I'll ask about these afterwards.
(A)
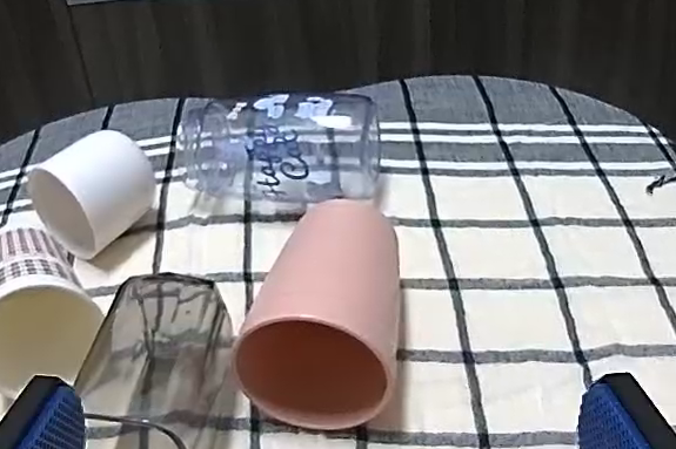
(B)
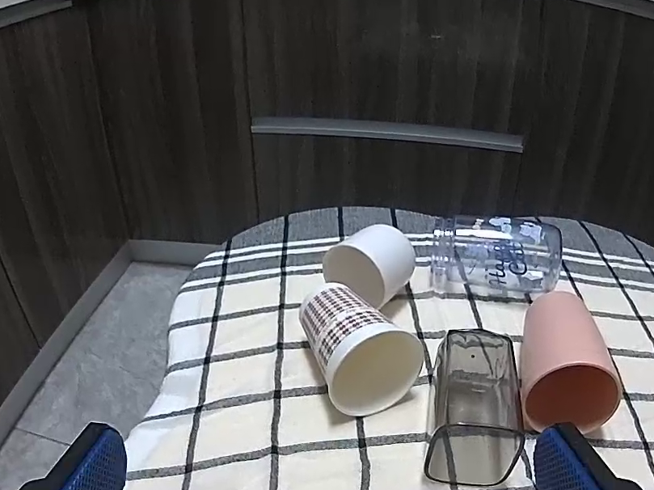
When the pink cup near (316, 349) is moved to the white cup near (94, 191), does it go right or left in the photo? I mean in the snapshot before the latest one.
Left.
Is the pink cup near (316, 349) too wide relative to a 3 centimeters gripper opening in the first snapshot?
Yep.
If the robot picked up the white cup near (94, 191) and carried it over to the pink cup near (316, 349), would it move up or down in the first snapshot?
Down.
